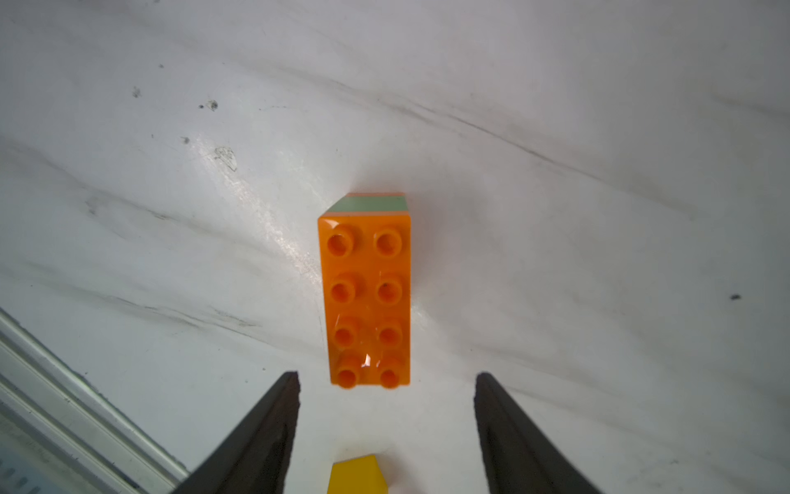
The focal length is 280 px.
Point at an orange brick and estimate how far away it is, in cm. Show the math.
Pixel: (366, 225)
Edge pixels: (324, 291), (410, 290)
Apparent size = sqrt((410 - 324)^2 + (291 - 290)^2) = 86 px
True size ≈ 2.9 cm
Depth = focal length * true size / apparent size = 280 * 2.9 / 86 = 9.4 cm
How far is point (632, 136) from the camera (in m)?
0.138
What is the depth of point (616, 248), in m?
0.151
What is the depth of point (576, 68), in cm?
13.1
